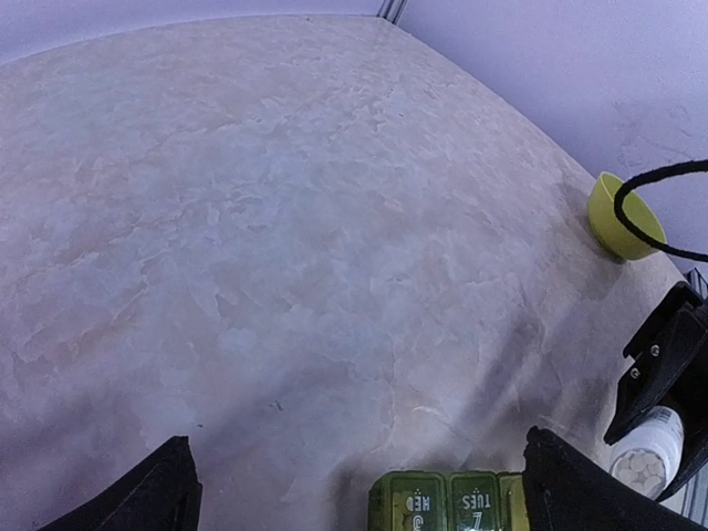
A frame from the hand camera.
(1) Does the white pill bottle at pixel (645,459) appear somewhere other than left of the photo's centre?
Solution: yes
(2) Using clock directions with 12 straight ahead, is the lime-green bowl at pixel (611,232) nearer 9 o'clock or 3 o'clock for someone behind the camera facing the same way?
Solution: 3 o'clock
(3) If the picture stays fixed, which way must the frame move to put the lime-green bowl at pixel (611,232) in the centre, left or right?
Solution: right
